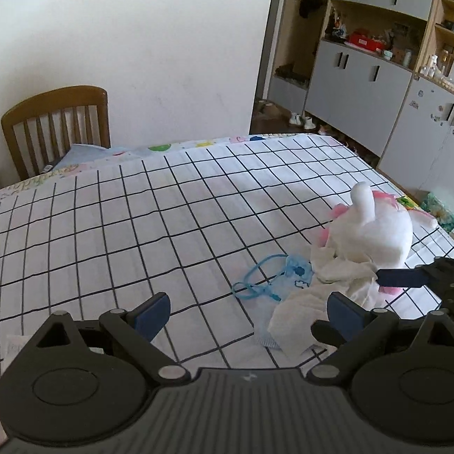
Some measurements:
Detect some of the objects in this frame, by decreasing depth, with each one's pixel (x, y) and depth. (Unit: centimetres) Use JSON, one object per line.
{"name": "white shoe", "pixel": [295, 119], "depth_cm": 242.2}
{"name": "white shoe", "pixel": [309, 125], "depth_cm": 239.9}
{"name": "white cabinet", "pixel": [329, 70], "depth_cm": 195.8}
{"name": "white cabinet", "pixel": [366, 109], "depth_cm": 183.0}
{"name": "red box", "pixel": [359, 39], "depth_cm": 162.5}
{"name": "wooden chair", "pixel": [51, 121], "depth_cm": 68.7}
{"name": "blue drawstring pouch", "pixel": [260, 301], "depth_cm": 24.8}
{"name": "white plush toy", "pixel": [364, 237], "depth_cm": 24.6}

